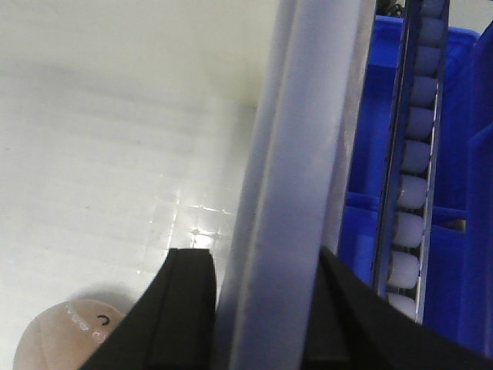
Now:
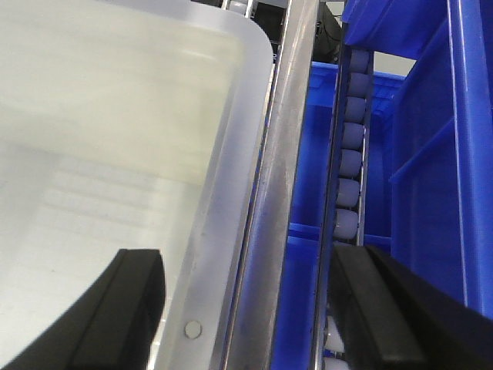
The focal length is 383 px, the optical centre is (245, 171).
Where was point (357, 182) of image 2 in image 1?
[427, 144]
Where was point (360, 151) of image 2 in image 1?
[431, 109]
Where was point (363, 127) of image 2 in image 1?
[436, 82]
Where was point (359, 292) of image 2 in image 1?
on the gripper
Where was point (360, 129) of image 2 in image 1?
[431, 85]
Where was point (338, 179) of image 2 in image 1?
[404, 141]
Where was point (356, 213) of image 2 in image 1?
[424, 179]
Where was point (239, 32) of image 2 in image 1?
out of view
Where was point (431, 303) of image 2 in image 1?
on the gripper
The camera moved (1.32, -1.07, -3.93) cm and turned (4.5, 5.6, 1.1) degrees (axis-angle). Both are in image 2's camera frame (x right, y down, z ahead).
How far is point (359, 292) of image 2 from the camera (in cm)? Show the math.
In image 1: it moves with the camera, so can't triangulate
Estimated depth ≈ 9.5 cm
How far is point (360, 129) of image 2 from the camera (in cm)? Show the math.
In image 1: (431, 85)
Lens distortion: small
Corrected for the turn = (431, 85) rotated by (-4.5, -5.6, -1.1) degrees = (383, 116)
Shift in x = 383 - 360 = 23 px
Pixels from centre = 383 - 245 = 138 px
Depth = (focal length × move right - pixels from centre × move ahead) / shift = (383 × 1.32 - 138 × (-3.93)) / 23 = (505.56 - (-542.34)) / 23 = 1047.9 / 23 = 45.6 cm
